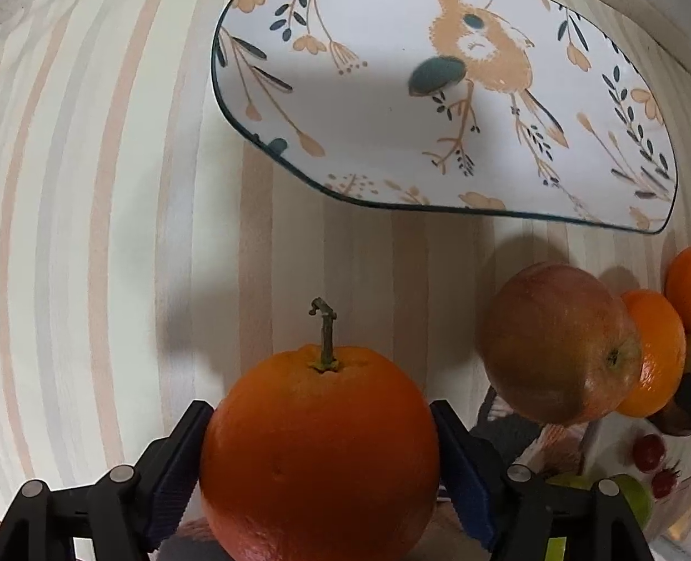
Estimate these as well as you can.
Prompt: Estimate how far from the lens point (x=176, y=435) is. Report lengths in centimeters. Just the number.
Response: 8

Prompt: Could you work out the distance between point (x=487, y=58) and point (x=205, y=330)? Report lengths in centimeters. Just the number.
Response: 20

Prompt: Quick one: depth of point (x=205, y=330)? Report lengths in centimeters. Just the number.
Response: 13

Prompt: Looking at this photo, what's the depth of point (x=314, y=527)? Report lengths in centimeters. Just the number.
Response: 7

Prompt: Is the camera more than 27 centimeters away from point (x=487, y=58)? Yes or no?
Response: No

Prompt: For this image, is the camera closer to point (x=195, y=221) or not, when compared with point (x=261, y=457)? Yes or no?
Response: No

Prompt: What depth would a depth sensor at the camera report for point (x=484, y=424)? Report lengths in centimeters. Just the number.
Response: 14

